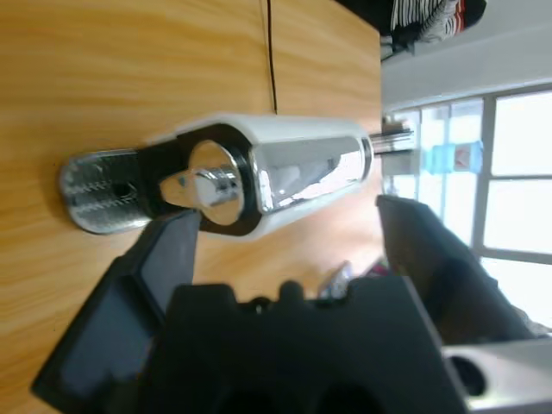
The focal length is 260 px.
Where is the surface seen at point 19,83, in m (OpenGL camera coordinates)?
(-0.240, 0.129, -0.223)

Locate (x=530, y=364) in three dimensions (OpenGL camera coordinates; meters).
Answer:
(0.044, -0.025, -0.044)

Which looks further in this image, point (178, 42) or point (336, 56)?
point (336, 56)

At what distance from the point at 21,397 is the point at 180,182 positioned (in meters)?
0.277

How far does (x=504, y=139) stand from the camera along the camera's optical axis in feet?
6.383

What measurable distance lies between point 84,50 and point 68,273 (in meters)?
0.234

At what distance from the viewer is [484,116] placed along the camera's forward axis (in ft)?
6.421

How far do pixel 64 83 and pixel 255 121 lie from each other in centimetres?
21.8

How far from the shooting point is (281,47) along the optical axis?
49.1 centimetres

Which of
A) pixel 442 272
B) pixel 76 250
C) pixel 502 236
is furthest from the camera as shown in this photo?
pixel 502 236

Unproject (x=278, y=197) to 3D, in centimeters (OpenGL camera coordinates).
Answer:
(-0.3, 1.9, -18.8)

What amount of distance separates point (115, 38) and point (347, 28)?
0.632m

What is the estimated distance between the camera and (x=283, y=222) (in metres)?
0.208

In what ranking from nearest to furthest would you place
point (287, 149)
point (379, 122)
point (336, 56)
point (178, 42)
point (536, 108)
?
point (287, 149) → point (178, 42) → point (336, 56) → point (379, 122) → point (536, 108)

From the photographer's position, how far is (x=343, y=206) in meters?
0.759

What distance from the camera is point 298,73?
0.540m

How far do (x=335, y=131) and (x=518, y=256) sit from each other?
2798 millimetres

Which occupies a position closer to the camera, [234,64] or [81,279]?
[81,279]

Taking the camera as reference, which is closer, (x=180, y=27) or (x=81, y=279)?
(x=81, y=279)

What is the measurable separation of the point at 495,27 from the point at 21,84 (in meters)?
2.131

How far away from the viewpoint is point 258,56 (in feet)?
1.469

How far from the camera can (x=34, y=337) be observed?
0.246 metres

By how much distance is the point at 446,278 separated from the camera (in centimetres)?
7.4
